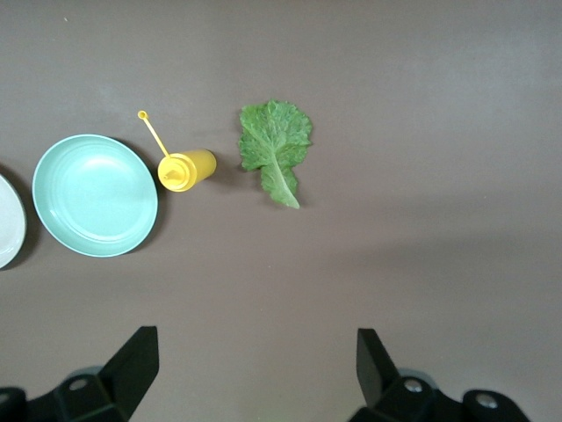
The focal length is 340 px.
Taking depth into account, pixel (459, 155) and pixel (77, 94) are 617mm apart.
Pixel (447, 115) sits 535mm from the camera.
From the lens, pixel (197, 277) is about 594mm away.
From the viewpoint of this photo, pixel (36, 200) is 537mm away.
